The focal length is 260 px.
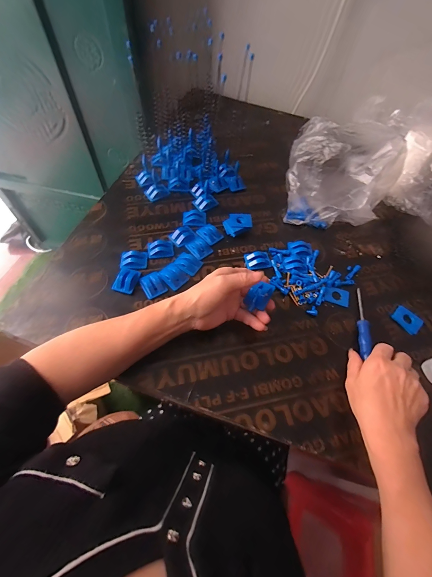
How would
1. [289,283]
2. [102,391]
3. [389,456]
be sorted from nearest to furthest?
1. [389,456]
2. [289,283]
3. [102,391]

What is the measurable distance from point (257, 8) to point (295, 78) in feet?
0.551

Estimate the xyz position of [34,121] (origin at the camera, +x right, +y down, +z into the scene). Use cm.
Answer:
(-56.9, -52.4, 83.2)

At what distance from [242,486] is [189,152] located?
0.692 meters

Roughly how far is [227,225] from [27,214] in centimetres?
124.0

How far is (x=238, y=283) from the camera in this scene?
0.348m

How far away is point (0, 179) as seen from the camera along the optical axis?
1.100m

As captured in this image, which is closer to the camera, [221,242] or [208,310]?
[208,310]

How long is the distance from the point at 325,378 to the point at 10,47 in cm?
104.1

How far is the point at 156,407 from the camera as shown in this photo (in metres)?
0.582

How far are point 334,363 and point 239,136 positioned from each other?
56.6 centimetres

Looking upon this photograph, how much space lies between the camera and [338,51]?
0.634 meters

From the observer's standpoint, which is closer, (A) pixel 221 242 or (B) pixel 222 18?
(A) pixel 221 242

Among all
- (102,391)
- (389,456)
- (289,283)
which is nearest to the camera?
(389,456)

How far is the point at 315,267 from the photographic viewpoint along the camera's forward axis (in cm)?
48.0

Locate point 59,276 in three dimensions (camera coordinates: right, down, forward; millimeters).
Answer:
(-260, -20, 440)

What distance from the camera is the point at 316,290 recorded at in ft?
1.505

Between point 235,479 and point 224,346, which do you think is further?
point 235,479

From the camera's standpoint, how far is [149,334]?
344mm

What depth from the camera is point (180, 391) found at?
14.55 inches

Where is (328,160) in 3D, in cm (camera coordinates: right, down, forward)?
(19.6, -22.3, 46.1)

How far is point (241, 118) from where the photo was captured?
2.254 feet

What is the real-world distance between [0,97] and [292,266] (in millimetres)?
1020
